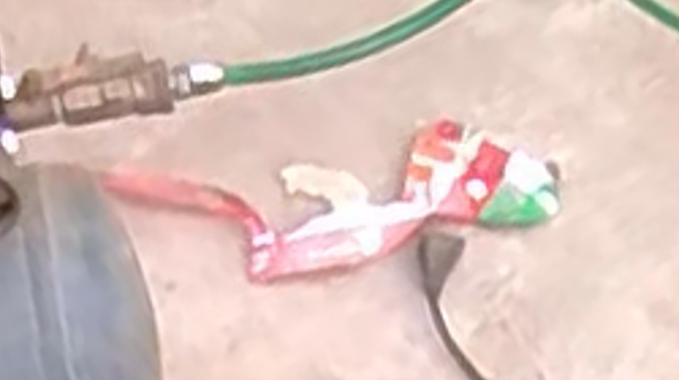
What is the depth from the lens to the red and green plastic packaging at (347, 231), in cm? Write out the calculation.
Edge pixels: (99, 175), (558, 210)
True size across the line of sight ≈ 29.0 cm
Apparent size = √((558 − 99)² + (210 − 175)²) = 460 px
Focal length ≈ 1780 px
Depth = focal length × true size / apparent size = 1780 × 29.0 / 460 = 112.2 cm
